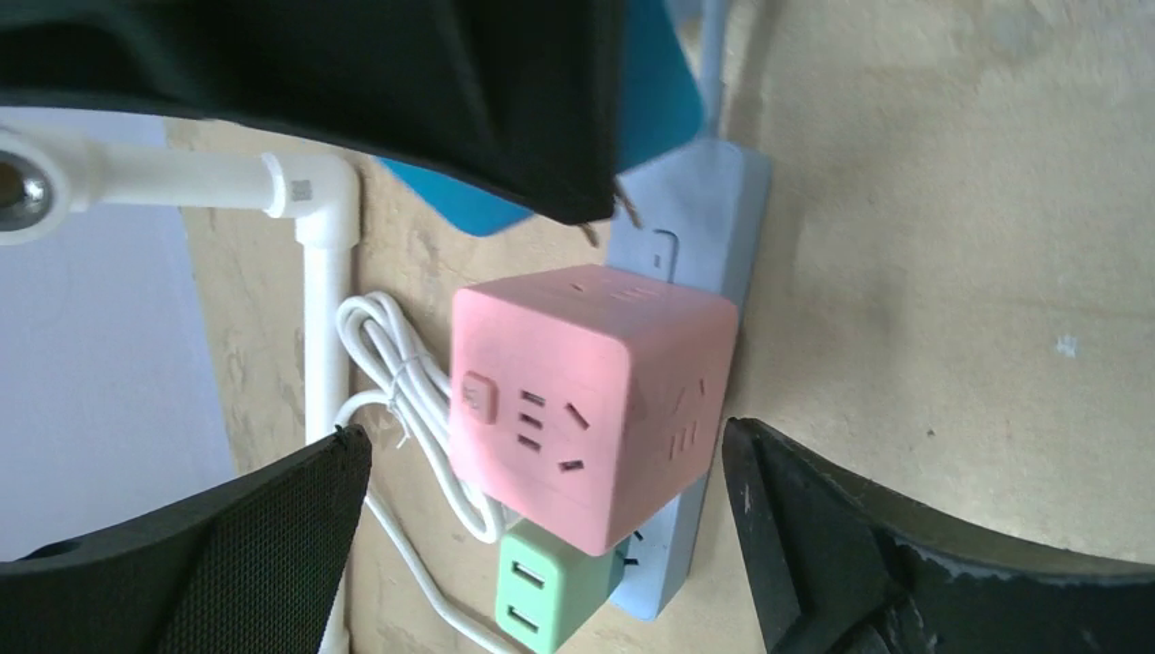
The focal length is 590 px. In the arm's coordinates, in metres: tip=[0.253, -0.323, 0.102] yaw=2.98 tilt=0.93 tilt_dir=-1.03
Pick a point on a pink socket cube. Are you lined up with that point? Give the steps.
Pink socket cube: at (591, 346)
Spot straight below the gripper: (555, 428)
Error right in the picture ≈ 0.014 m
Error up in the picture ≈ 0.022 m
Picture right, in the arm's axes = (cos(yaw), sin(yaw)) = (cos(2.98), sin(2.98)) = (-0.987, 0.161)
Picture up, in the arm's axes = (-sin(yaw), cos(yaw)) = (-0.161, -0.987)
Move = error right · picture right + error up · picture up = 0.014 · (-0.987, 0.161) + 0.022 · (-0.161, -0.987) = (-0.017, -0.019) m
Goal = tip + move = (0.253, -0.323) + (-0.017, -0.019) = (0.236, -0.342) m
Distance to move = √((-0.017)² + (-0.019)²) = 0.025 m
Lined up (within 0.02 m)? 0.025 ≥ 0.02, so no
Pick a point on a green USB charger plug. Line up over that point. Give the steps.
Green USB charger plug: at (559, 582)
Spot straight below the gripper: (555, 428)
Error right in the picture ≈ -0.012 m
Error up in the picture ≈ -0.057 m
Picture right, in the arm's axes = (cos(yaw), sin(yaw)) = (cos(2.98), sin(2.98)) = (-0.987, 0.161)
Picture up, in the arm's axes = (-sin(yaw), cos(yaw)) = (-0.161, -0.987)
Move = error right · picture right + error up · picture up = -0.012 · (-0.987, 0.161) + (-0.057) · (-0.161, -0.987) = (0.021, 0.054) m
Goal = tip + move = (0.253, -0.323) + (0.021, 0.054) = (0.274, -0.269) m
Distance to move = √(0.021² + 0.054²) = 0.058 m
Lined up already (within 0.02 m)? 0.058 ≥ 0.02, so no
